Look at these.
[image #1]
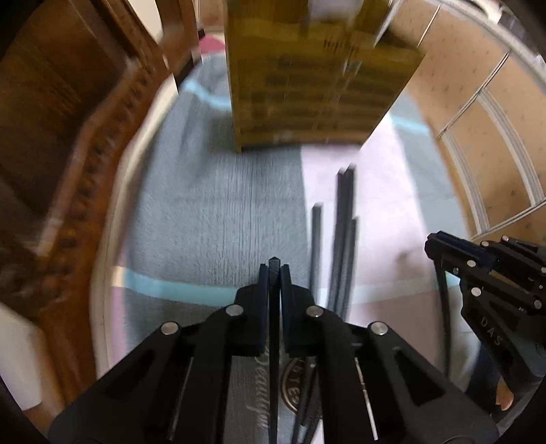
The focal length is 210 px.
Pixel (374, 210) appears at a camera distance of 18.2cm.
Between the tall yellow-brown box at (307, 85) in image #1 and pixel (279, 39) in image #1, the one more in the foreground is pixel (279, 39) in image #1.
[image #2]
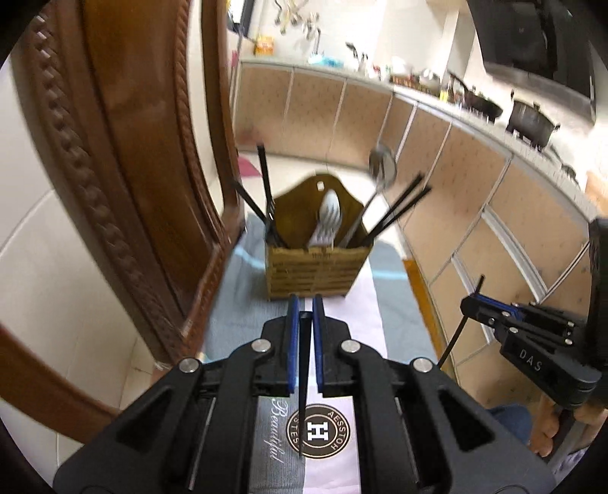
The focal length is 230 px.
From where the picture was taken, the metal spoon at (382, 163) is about 31.7cm away.
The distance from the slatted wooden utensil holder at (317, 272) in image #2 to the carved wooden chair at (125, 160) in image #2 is 27.9cm.
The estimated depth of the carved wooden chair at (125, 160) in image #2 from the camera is 12.4cm.
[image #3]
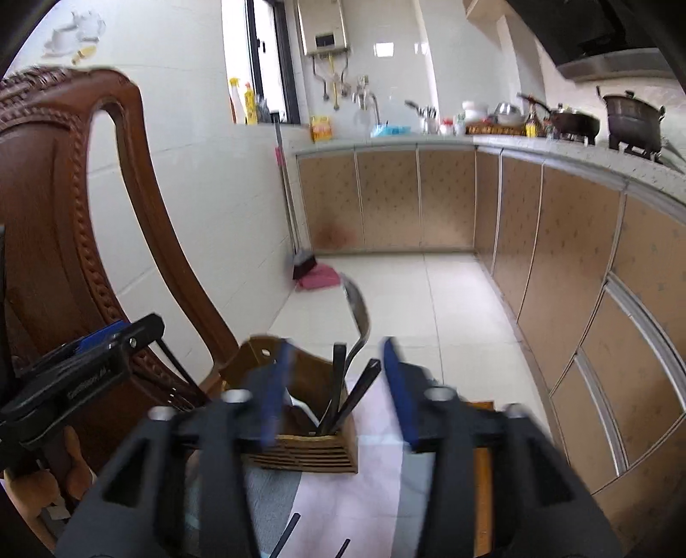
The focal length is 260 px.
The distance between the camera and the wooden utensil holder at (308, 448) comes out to 23.6cm.
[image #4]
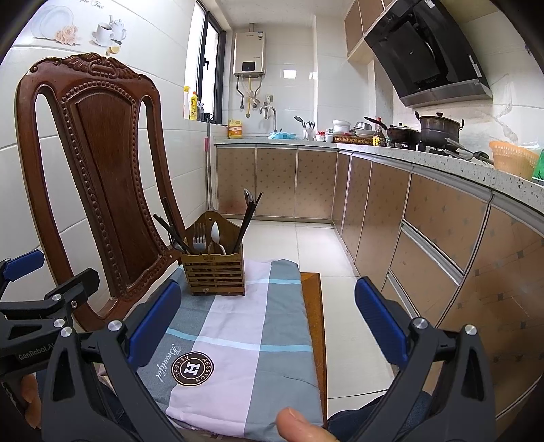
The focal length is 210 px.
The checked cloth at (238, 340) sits 37.2cm from the camera.
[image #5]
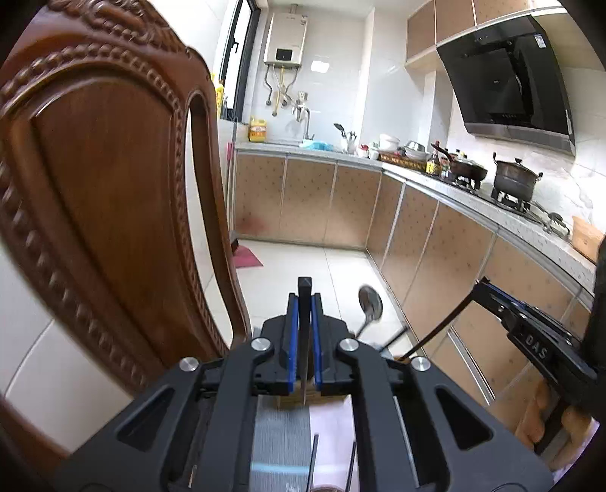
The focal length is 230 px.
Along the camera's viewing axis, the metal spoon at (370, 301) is 36.9cm out.
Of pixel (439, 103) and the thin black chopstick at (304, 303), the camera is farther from pixel (439, 103).
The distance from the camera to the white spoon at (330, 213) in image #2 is 31.0cm.
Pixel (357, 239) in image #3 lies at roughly 184.4cm from the camera.
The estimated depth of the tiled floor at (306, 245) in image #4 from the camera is 169.4cm.
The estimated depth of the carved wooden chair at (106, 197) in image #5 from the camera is 12.4cm.
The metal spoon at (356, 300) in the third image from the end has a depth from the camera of 22.4cm.
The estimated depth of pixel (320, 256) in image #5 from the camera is 191.2cm.
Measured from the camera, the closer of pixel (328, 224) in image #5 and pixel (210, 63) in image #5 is pixel (210, 63) in image #5.
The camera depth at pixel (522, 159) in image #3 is 79.5cm.
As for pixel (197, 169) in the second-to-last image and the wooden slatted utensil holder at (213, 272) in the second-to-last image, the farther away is pixel (197, 169) in the second-to-last image.
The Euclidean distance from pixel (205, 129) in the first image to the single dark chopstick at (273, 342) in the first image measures 20.3cm.
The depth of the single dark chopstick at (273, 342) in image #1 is 11.7cm.
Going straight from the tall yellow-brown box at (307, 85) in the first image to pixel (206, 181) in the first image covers 11.6cm.
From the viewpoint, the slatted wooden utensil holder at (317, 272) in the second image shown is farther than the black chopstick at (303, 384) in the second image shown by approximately 21.1cm.
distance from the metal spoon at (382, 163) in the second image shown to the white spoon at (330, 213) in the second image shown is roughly 11.2cm
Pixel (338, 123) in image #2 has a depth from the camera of 163.5cm.
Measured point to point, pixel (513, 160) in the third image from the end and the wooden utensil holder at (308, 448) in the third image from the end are 122.4cm apart.
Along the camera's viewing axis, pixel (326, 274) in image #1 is 15.9cm out.
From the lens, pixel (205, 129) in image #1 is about 19.7cm away.
